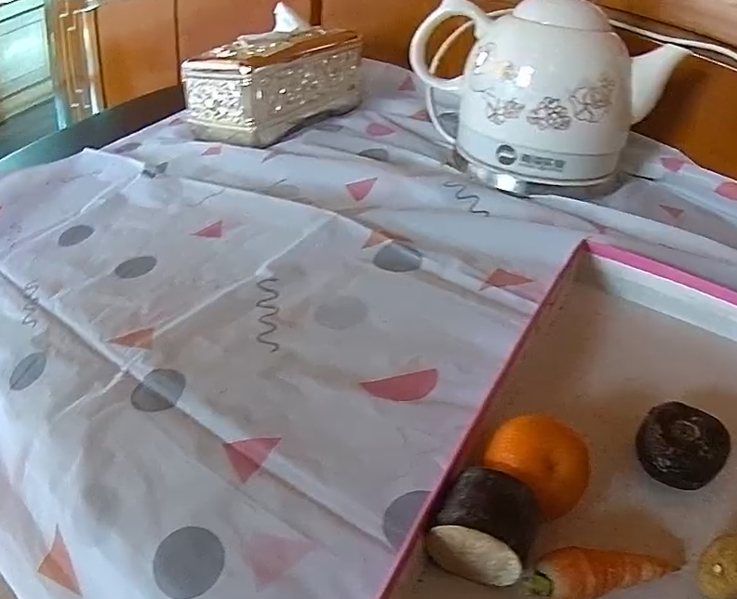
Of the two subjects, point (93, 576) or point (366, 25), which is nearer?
point (93, 576)

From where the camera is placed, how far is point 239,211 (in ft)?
1.43

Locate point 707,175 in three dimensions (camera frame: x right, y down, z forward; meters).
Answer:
(0.308, -0.137, 0.469)

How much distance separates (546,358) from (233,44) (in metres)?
0.47

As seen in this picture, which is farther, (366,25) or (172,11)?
(172,11)

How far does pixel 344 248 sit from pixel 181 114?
0.44 meters

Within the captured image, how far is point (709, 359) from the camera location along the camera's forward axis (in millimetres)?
284

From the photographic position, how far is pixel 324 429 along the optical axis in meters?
0.25

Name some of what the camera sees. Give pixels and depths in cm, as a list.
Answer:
- white electric kettle (547, 94): 41.5 cm
- carrot (600, 573): 16.5 cm
- tissue box (270, 85): 54.2 cm
- dark round fruit (681, 444): 20.5 cm

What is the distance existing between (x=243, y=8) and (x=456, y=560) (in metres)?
0.90

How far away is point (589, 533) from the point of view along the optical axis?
0.20 m

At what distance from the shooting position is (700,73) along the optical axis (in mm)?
458

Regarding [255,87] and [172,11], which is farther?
[172,11]

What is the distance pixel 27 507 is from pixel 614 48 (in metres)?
0.50

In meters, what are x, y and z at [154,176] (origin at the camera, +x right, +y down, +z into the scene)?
(-0.206, -0.127, 0.516)

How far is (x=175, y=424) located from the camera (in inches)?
10.04

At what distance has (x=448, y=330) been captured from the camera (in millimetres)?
308

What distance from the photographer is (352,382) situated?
0.906 feet
